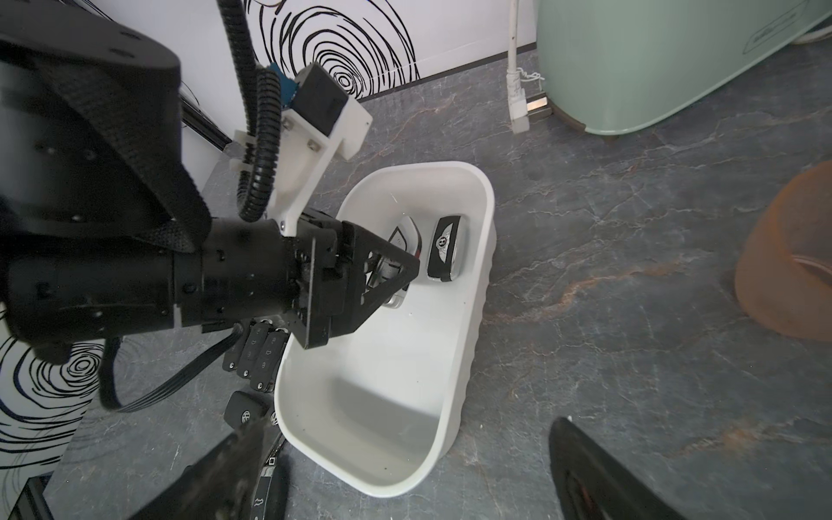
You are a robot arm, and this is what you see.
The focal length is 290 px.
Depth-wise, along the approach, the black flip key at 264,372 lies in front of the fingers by 7.1 inches.
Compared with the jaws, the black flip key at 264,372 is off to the left.
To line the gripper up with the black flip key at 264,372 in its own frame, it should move 6.5 inches to the left and 6.8 inches down.
